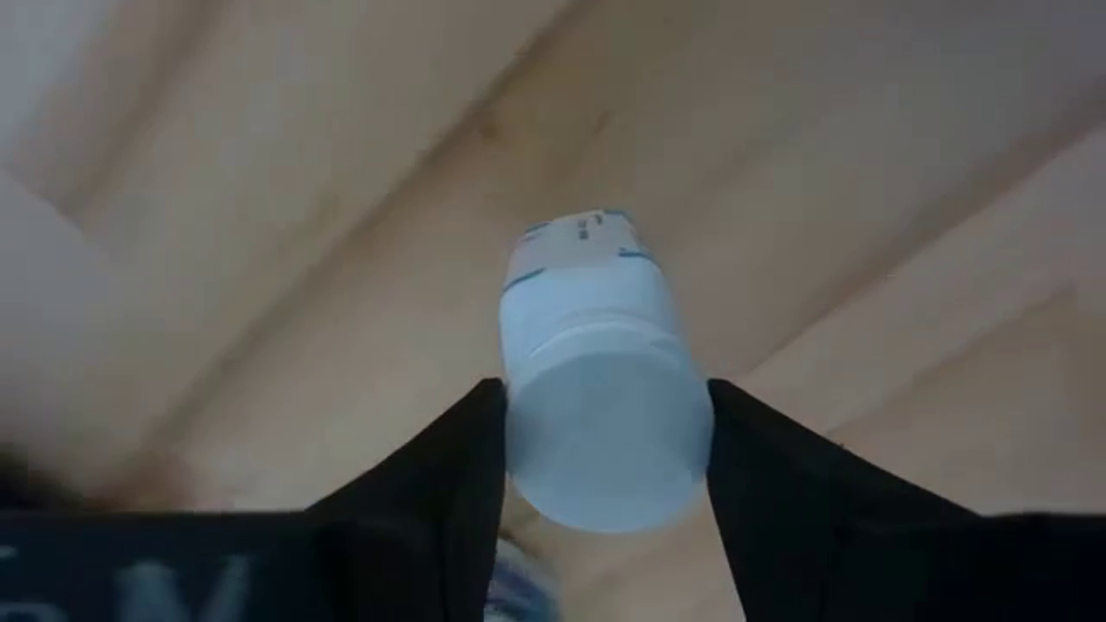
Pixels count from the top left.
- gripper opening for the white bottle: 34 mm
